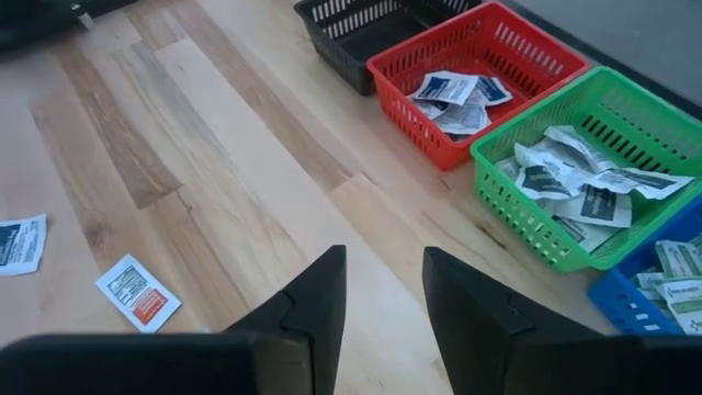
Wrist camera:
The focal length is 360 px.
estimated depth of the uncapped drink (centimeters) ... not in this picture
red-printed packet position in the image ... x=137, y=292
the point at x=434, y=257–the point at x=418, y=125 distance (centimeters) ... 20.8
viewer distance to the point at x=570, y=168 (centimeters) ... 27.4
